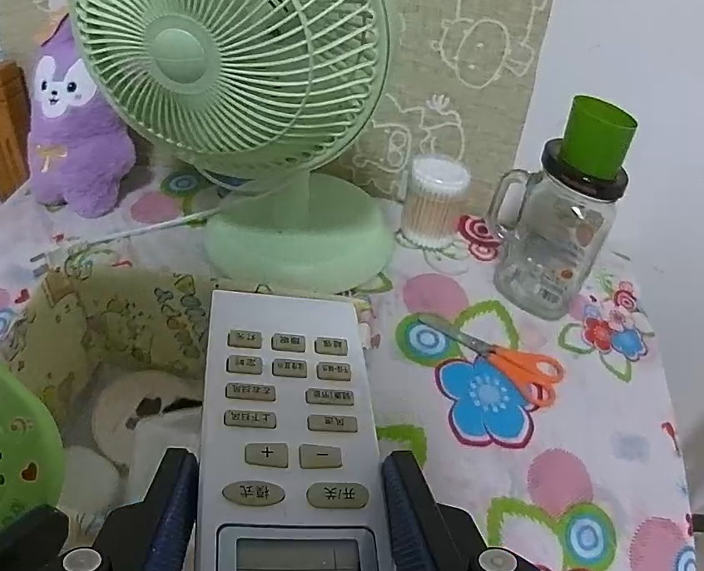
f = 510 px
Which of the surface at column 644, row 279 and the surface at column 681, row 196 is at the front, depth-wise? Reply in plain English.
Looks like the surface at column 681, row 196.

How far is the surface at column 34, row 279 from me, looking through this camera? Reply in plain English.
The surface at column 34, row 279 sits about 41.3 cm away.

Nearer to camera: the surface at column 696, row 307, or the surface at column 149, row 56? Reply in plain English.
The surface at column 149, row 56 sits closer.

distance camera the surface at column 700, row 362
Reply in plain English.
64.1 cm from the camera.

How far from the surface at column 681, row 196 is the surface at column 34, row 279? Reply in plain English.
68.3 cm or so.

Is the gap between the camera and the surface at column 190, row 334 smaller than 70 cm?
yes

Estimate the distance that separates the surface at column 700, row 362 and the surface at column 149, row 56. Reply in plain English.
I'd say 78.6 cm.

